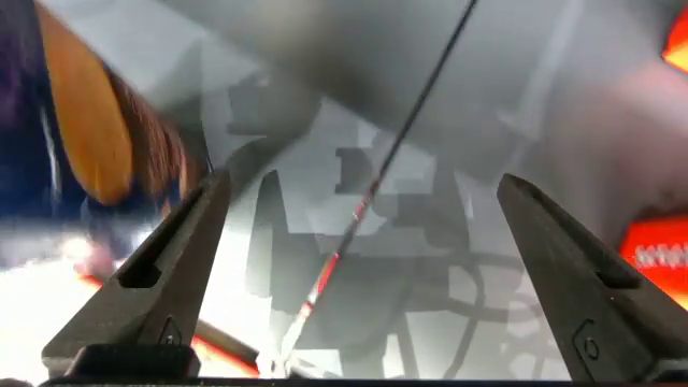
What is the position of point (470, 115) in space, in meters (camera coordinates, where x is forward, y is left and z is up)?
(0.216, -0.079, 0.048)

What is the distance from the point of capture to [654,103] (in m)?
0.230

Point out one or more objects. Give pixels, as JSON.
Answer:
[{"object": "blurred dark-and-orange mass", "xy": [86, 129]}]

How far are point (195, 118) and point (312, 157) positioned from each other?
6.9 cm

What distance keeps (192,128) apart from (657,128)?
0.952 feet

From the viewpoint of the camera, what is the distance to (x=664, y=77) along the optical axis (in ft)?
0.766

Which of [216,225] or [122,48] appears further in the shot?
[122,48]

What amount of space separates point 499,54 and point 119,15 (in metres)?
0.236

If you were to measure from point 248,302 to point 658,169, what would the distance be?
261 millimetres

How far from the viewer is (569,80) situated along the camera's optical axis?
9.03 inches

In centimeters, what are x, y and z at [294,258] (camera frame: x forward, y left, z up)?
(18.3, 2.5, -3.4)

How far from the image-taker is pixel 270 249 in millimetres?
182

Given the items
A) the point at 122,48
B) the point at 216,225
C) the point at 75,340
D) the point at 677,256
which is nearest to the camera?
the point at 75,340

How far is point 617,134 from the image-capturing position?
0.734 feet

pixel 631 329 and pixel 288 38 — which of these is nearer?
pixel 631 329

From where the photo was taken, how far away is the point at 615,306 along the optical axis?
0.072 m

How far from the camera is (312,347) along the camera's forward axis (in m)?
0.172

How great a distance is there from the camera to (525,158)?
8.40 inches
